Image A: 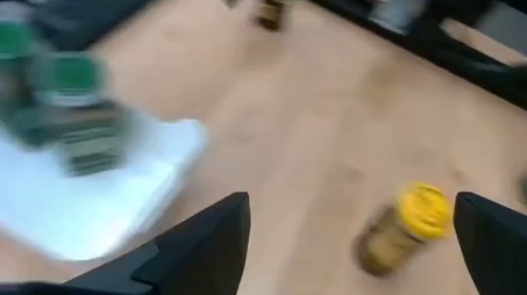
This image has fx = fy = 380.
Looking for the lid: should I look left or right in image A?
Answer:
Right.
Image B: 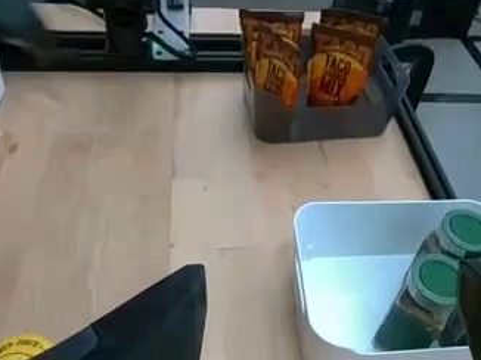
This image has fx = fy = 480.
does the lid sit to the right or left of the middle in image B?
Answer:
Right.
